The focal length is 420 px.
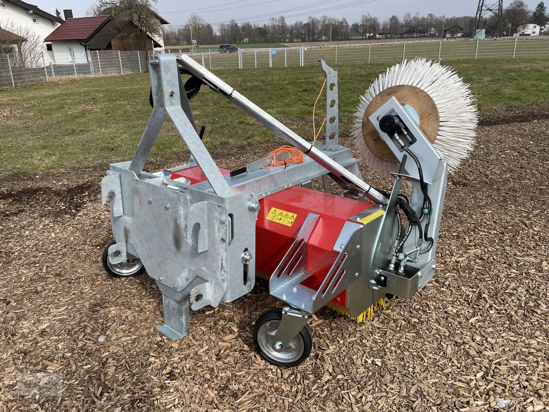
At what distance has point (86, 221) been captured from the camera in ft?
15.9

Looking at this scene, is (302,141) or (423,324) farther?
(423,324)

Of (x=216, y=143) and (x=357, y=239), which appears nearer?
(x=357, y=239)

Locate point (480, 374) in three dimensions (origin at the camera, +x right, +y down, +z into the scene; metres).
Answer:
(1.26, 1.03, 2.59)

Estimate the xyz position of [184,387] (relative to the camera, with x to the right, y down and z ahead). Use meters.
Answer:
(-0.54, 1.08, 2.54)

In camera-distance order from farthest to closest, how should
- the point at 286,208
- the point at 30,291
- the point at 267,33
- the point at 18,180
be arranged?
the point at 267,33 → the point at 18,180 → the point at 30,291 → the point at 286,208

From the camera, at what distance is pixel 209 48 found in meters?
59.8

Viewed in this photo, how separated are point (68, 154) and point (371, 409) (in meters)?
7.15

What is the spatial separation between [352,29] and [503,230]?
8336cm

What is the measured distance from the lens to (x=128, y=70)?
30281 mm

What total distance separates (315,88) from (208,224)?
43.6 feet

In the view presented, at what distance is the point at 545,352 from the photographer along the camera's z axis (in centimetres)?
273

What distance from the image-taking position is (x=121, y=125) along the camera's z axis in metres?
10.2

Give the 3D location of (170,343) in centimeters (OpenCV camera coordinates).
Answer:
(-71, 93, 288)

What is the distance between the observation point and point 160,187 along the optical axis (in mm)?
2473

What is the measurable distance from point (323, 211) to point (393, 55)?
1151 inches

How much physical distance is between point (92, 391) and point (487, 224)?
4.01 metres

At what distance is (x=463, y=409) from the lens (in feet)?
7.75

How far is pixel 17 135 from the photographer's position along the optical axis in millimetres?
9602

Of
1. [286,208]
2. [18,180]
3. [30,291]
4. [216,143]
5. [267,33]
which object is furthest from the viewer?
[267,33]

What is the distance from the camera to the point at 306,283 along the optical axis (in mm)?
2742

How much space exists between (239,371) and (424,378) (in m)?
1.13

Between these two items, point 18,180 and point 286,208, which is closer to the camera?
point 286,208
